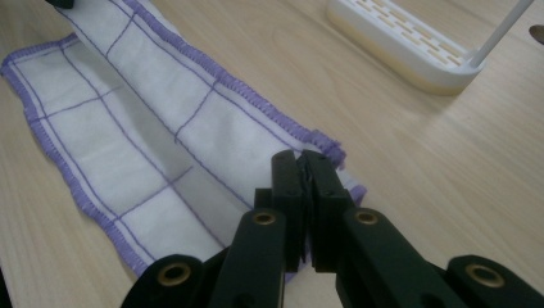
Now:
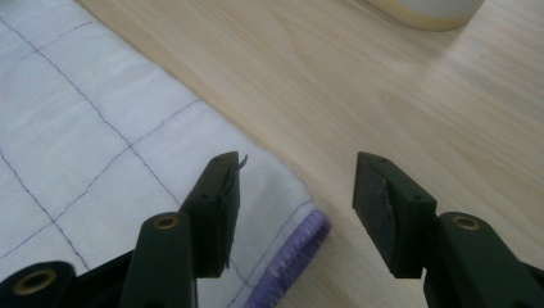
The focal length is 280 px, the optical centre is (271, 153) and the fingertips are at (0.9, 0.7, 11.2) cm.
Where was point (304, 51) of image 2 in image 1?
[343, 94]
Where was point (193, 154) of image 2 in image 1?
[256, 150]
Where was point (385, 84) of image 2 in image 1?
[399, 125]
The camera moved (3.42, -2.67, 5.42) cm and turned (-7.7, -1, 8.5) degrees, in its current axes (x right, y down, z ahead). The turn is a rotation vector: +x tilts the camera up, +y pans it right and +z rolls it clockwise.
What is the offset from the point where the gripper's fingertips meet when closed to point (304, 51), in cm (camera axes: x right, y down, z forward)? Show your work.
Match in image 1: (343, 94)
Lens distortion: small
With the camera's turn undone = (343, 94) rotated by (7.7, 1, -8.5) degrees = (338, 42)
Shift in x = 338 − 304 = 34 px
Pixels from centre = 338 − 271 = 67 px
Depth = (focal length × move right − pixels from centre × move ahead) ÷ shift = (280 × 3.42 − 67 × 5.42) ÷ 34 = (957.6 − 363.14) ÷ 34 = 594.46 ÷ 34 = 17.5 cm
Right of the camera = (x − centre x) × depth ÷ focal length = (304 − 271) × 17.5 ÷ 280 = 2.1 cm
Down from the camera = (y − centre y) × depth ÷ focal length = (51 − 153) × 17.5 ÷ 280 = -6.4 cm
Offset = (right, down, depth) − fingertips = (2.1, -6.4, 17.5) − (0.9, 0.7, 11.2) = (1.2, -7.1, 6.3) cm
Would the fingertips close on that exact spot? no
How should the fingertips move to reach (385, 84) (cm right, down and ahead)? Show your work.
Match in image 1: (399, 125)
Lens distortion: small
With the camera's turn undone = (399, 125) rotated by (7.7, 1, -8.5) degrees = (400, 66)
Shift in y = 66 − 84 = -18 px
Pixels from centre = 66 − 153 = -87 px
Depth = (focal length × move down − pixels from centre × move ahead) ÷ shift = (280 × (-2.67) − (-87) × 5.42) ÷ (-18) = (-747.6 − (-471.54)) ÷ (-18) = -276.06 ÷ (-18) = 15.3 cm
Right of the camera = (x − centre x) × depth ÷ focal length = (385 − 271) × 15.3 ÷ 280 = 6.2 cm
Down from the camera = (y − centre y) × depth ÷ focal length = (84 − 153) × 15.3 ÷ 280 = -3.8 cm
Offset = (right, down, depth) − fingertips = (6.2, -3.8, 15.3) − (0.9, 0.7, 11.2) = (5.3, -4.5, 4.1) cm
Would the fingertips close on that exact spot? no
